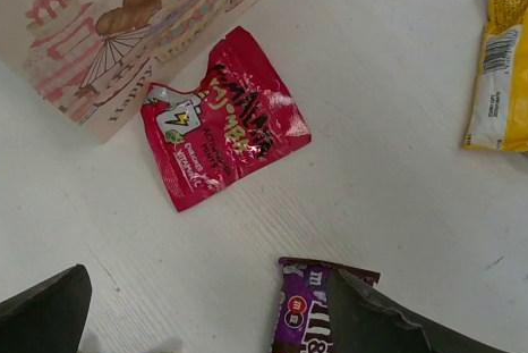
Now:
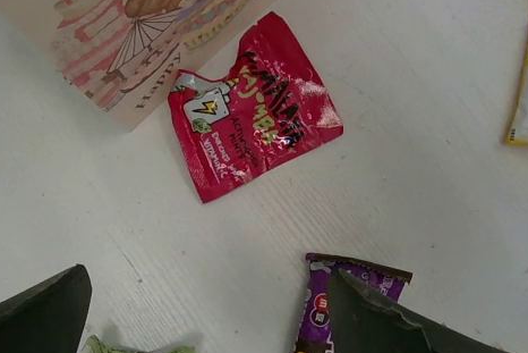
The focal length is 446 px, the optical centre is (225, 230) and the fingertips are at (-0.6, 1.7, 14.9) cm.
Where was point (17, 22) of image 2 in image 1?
out of view
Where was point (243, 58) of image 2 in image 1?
[212, 71]
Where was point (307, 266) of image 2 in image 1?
[280, 270]
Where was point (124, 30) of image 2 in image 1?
[95, 47]
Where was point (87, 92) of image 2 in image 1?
[61, 107]
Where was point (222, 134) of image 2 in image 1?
[195, 144]
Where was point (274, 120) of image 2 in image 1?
[244, 129]
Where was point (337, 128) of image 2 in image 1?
[305, 136]
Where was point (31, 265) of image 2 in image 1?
[7, 278]
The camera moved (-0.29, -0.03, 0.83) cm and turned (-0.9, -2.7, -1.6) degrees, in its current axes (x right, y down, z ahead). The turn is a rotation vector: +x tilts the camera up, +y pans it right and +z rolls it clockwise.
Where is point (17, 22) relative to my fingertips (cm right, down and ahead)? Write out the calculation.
In image 1: out of view, so can't triangulate
Depth by eye ≈ 14.9 cm
Right of the camera ≈ -7.1 cm
Down from the camera ≈ -7.1 cm
Offset = (right, down, depth) - fingertips = (-7.1, -7.1, 14.9) - (-0.6, 1.7, 14.9) = (-6.5, -8.8, 0.0) cm
Would closing now pinch that exact spot? no
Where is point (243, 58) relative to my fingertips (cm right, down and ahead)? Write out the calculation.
In image 1: (212, 71)
Lens distortion: small
Corrected for the turn = (212, 71) rotated by (0.9, 2.7, 1.6) degrees = (238, 63)
Shift in x = 238 - 243 = -5 px, too small to triangulate
Depth by eye ≈ 28.6 cm
Right of the camera = (x - centre x) · depth / focal length = (243 - 225) · 28.6 / 446 = 1.2 cm
Down from the camera = (y - centre y) · depth / focal length = (58 - 230) · 28.6 / 446 = -11.0 cm
Offset = (right, down, depth) - fingertips = (1.2, -11.0, 28.6) - (-0.6, 1.7, 14.9) = (1.8, -12.7, 13.7) cm
Would closing now pinch that exact spot? no
